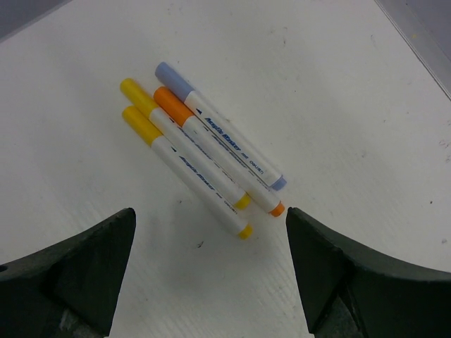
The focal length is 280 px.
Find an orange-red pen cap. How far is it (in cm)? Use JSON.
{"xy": [166, 100], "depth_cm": 19.3}
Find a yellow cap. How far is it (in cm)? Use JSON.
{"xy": [141, 100], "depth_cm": 19.3}
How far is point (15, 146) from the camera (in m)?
0.193
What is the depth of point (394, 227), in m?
0.201
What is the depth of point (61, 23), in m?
0.203
